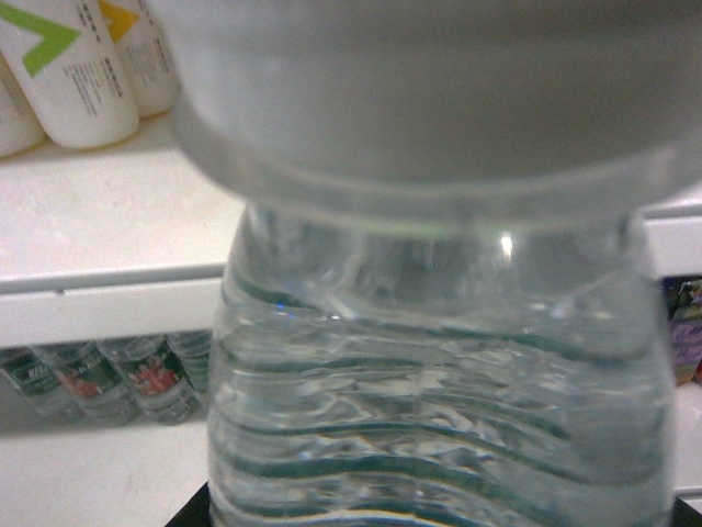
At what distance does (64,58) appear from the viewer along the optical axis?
11.12 inches

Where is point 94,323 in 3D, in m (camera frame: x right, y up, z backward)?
(-0.128, -0.027, -0.213)

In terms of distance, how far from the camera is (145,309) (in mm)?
211

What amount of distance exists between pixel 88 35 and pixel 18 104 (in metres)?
0.081

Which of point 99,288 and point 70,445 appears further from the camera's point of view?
point 70,445

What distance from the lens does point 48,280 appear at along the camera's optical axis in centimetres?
20.1

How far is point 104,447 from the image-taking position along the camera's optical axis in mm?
462

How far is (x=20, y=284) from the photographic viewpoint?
201mm

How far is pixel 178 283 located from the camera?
20.4 centimetres

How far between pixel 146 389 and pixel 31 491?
6.35 inches

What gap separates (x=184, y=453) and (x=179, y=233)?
320mm

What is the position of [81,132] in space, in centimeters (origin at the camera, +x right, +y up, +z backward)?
(-19.5, 9.7, -31.0)

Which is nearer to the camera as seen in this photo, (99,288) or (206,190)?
(99,288)

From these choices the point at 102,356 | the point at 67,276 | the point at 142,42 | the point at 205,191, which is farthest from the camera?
the point at 102,356

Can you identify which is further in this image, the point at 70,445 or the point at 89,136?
the point at 70,445

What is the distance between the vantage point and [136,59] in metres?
0.333

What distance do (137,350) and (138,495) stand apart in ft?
0.485

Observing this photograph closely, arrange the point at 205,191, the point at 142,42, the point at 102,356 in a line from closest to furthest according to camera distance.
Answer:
the point at 205,191
the point at 142,42
the point at 102,356

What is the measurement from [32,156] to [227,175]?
0.169 meters

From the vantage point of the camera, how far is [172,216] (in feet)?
0.771

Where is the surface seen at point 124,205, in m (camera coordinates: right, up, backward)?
(-0.131, 0.035, -0.248)

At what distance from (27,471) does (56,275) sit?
38.2 centimetres

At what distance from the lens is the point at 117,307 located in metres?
0.209
